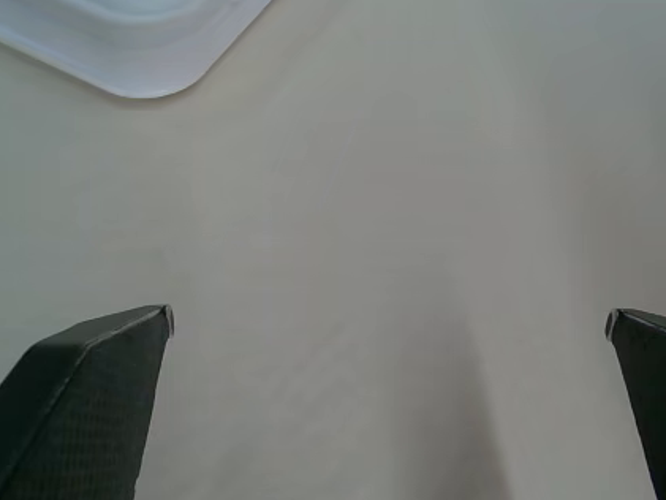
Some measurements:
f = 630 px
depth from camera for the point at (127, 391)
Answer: Approximately 0.083 metres.
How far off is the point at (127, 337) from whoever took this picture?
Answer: Close to 0.085 metres.
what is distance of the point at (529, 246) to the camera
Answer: Around 0.169 metres.
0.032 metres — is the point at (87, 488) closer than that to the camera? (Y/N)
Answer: N
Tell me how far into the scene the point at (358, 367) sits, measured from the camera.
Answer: The depth is 0.142 metres.
